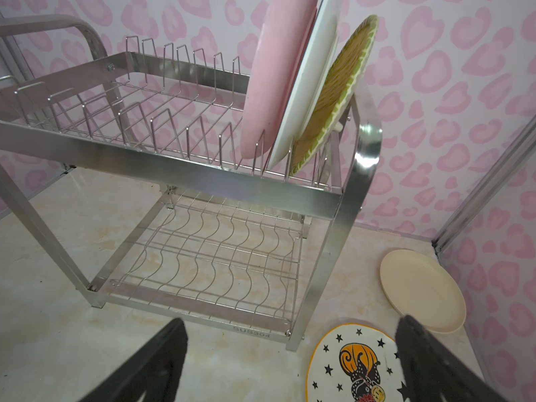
On the screen, to get to the white plate at (324, 38), which vertical direction does the star-patterned plate at (355, 372) need to take?
Up.

is the gripper right of the white plate at (324, 38)? Answer yes or no.
No.

if the gripper shifts left, is it moving toward the star-patterned plate at (355, 372)? Answer yes or no.
No.

Is the gripper's fingertip position past the star-patterned plate at (355, 372) after moving 31 cm forward? Answer yes or no.
Yes.

If the star-patterned plate at (355, 372) were slid to the pink plate at (290, 15), which way would it move in the image, down or up?
Up.

Seen from the camera, does the pink plate at (290, 15) appear farther or closer than the star-patterned plate at (355, 372)?
Closer.

With respect to the camera, is the star-patterned plate at (355, 372) moved farther or closer when it's brought to the white plate at (324, 38)?
Closer.

